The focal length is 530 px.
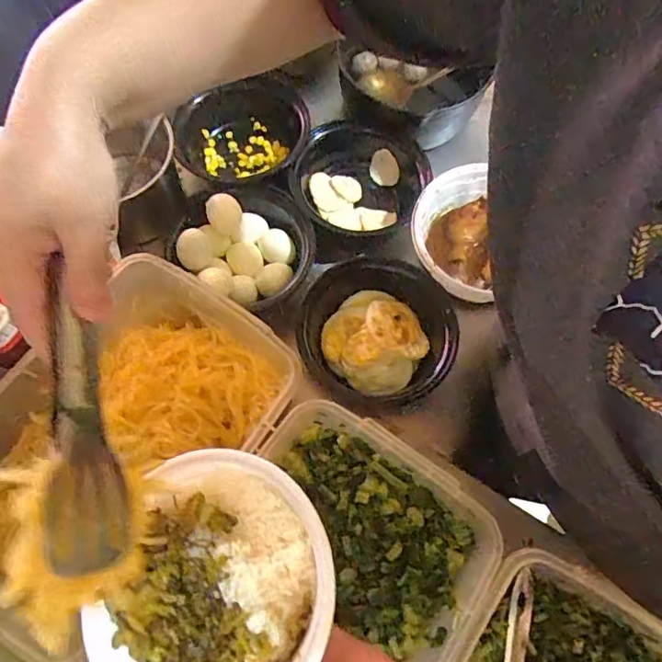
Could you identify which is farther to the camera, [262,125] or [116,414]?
[262,125]

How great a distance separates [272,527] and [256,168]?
49.0 centimetres

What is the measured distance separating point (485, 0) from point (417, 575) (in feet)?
1.640

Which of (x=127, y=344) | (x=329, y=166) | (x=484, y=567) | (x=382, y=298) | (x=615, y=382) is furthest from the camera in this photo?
(x=329, y=166)

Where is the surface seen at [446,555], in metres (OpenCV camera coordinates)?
(0.099, 0.192, 0.449)

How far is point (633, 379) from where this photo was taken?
10.24 inches

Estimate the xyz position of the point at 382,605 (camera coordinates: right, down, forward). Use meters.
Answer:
(0.046, 0.241, 0.462)

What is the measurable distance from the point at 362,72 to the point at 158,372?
47.1 centimetres

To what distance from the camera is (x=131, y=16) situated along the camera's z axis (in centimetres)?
25.7

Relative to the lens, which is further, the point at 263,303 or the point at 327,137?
the point at 327,137

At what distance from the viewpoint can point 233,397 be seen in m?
0.509

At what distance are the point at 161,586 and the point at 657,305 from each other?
12.75 inches

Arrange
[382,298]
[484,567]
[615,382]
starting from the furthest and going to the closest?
[382,298] > [484,567] > [615,382]

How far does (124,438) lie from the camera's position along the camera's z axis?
0.464 metres

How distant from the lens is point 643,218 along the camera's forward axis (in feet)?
0.711

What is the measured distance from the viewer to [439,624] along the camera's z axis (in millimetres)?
421

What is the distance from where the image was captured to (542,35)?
22.7 centimetres

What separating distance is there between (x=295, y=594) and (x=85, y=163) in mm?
291

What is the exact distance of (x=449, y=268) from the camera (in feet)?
2.066

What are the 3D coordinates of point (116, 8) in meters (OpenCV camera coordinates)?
(-0.101, -0.152, 0.248)

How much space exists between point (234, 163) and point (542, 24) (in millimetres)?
532

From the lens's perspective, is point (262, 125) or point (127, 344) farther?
point (262, 125)

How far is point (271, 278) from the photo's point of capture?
2.014 feet
